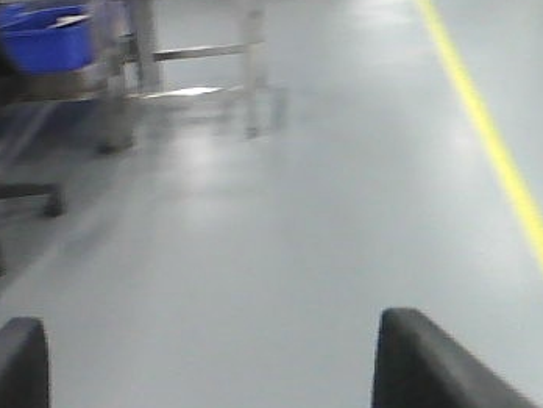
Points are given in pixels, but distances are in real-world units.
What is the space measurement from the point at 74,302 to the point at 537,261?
1166mm

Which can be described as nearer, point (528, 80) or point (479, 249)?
point (479, 249)

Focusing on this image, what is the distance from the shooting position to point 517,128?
2694 mm

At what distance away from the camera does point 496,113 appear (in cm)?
283.9

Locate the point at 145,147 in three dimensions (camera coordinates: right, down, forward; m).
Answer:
(-0.469, -0.208, 2.855)

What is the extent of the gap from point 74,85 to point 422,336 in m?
2.656

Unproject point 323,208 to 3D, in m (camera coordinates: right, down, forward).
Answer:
(0.153, 0.014, 2.311)

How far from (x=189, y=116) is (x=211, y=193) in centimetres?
71.7

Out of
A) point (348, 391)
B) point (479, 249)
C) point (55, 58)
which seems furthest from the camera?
point (55, 58)

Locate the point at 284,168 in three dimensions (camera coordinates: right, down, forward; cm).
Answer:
(4.3, -11.9, 258.5)

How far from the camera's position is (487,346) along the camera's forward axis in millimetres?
1712

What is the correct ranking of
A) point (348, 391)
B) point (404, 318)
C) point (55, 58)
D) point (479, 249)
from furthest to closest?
point (55, 58), point (479, 249), point (348, 391), point (404, 318)

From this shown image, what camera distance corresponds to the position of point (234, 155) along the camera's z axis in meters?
2.718

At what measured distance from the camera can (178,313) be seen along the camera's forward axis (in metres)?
1.899

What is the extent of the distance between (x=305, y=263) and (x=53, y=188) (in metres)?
0.901

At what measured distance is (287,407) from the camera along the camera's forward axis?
159.0 cm

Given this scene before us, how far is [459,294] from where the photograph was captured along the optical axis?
1.883 m

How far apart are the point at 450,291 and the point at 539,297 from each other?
19.3 centimetres

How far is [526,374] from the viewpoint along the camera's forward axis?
162.8 cm

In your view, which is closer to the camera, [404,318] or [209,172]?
[404,318]

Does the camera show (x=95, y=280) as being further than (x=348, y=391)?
Yes

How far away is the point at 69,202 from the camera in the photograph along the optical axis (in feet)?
8.238

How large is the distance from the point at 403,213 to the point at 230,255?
1.695 feet
